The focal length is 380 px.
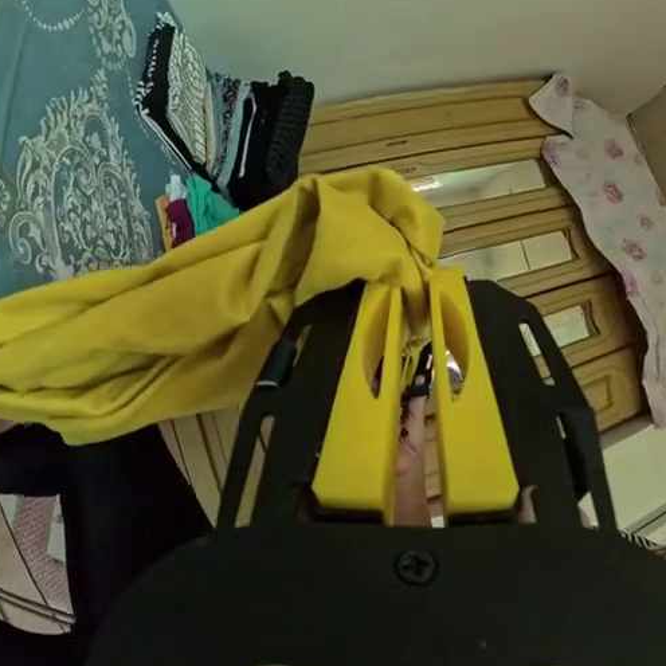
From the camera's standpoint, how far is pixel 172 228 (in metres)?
0.911

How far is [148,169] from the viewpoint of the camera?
84.8cm

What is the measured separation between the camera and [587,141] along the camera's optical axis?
1.462 metres

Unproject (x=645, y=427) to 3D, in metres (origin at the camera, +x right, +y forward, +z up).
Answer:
(1.566, 1.484, -0.555)

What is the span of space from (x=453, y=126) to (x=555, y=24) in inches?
27.83

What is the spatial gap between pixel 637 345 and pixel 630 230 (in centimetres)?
58.5

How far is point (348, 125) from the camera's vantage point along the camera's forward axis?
5.420ft

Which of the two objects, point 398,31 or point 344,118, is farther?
point 344,118

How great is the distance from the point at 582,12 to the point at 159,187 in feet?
5.908

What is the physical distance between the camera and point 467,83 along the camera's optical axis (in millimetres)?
1562

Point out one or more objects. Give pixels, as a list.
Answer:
- yellow shirt (169, 310)

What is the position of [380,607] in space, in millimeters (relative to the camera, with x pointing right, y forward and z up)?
(5, 48, -41)

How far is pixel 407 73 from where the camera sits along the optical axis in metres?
1.476

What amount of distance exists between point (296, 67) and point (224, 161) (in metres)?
0.584

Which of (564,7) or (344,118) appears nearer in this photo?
(564,7)

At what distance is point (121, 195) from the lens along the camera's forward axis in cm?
72.3

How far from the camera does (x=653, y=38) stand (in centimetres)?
103.3

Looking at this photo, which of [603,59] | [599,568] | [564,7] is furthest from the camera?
[603,59]
